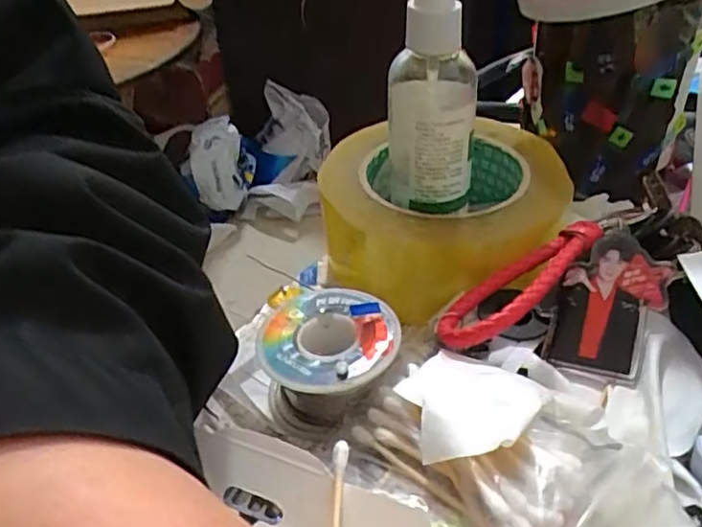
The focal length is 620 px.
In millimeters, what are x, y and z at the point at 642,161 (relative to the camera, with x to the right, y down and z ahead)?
(157, -55, 322)

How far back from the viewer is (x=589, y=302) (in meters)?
0.244

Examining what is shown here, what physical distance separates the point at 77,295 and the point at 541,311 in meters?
0.170

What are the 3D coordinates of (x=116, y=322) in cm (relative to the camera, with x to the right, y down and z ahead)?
(-5.9, 1.5, 16.5)

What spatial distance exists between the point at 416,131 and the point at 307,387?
12.4cm

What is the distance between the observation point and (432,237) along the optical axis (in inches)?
10.52

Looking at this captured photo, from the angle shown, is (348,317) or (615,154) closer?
(348,317)

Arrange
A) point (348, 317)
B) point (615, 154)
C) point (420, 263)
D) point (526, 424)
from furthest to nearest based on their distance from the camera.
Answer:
1. point (615, 154)
2. point (420, 263)
3. point (348, 317)
4. point (526, 424)

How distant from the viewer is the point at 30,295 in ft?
0.514

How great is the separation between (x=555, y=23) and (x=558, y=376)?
189 mm

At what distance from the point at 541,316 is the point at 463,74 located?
0.383 feet

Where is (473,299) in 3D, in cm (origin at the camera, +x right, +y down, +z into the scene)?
(5.2, 1.5, 25.5)

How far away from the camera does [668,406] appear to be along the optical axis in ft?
0.668

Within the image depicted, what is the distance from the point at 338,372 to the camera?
8.70 inches

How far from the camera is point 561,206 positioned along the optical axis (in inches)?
10.70

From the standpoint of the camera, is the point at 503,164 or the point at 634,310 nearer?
the point at 634,310

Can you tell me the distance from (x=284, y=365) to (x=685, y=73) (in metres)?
0.251

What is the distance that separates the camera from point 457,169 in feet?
0.949

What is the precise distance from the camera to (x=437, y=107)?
10.96 inches

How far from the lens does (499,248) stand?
26.1cm

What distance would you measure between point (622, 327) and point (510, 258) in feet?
0.178

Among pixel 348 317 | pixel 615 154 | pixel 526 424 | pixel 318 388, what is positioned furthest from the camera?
pixel 615 154

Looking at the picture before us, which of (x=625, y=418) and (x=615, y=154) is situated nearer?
(x=625, y=418)
